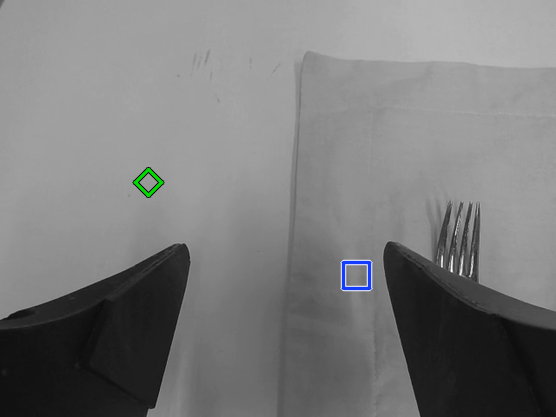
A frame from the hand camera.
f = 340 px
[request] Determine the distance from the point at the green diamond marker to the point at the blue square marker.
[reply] 5.2 inches.
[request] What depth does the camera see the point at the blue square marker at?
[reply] 7.2 inches.
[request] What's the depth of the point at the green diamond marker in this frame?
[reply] 8.0 inches.
